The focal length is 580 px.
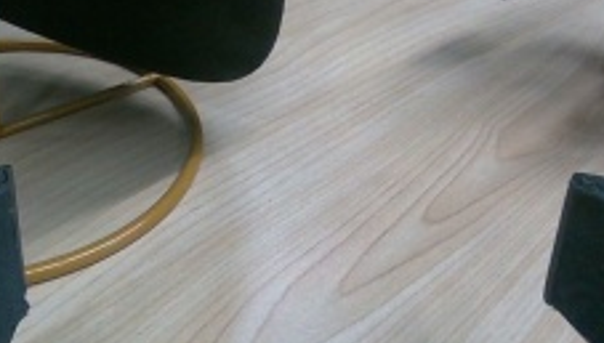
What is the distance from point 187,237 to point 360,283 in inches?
2.25

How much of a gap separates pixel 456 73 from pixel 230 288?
0.191 meters

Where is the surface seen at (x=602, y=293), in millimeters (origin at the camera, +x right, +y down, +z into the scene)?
(43, 18, 88)

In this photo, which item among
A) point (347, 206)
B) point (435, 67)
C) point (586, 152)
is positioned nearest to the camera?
point (347, 206)

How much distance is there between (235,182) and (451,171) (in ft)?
0.286

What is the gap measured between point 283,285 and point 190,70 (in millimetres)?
82

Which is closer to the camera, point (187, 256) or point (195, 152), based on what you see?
point (187, 256)

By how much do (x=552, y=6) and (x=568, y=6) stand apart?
12 mm

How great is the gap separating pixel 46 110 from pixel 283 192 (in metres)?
0.105

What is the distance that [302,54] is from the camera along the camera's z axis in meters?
0.307

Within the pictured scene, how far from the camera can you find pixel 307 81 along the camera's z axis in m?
0.283

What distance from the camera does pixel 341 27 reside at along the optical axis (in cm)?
34.0

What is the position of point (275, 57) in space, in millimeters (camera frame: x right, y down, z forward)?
(-15, -59, 299)

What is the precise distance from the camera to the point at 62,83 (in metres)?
0.251

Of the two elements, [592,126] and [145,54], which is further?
[592,126]

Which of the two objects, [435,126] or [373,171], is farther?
[435,126]

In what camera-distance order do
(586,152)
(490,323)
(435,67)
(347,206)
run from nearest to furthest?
(490,323) → (347,206) → (586,152) → (435,67)

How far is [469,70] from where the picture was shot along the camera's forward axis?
0.315 m

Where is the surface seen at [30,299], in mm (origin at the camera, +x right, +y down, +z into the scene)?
(-78, 37, 158)

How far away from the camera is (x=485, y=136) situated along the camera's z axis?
0.865 feet

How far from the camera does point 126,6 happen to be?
0.582ft

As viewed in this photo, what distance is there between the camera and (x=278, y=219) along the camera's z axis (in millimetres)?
201

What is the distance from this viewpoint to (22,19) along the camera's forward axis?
21.0 centimetres
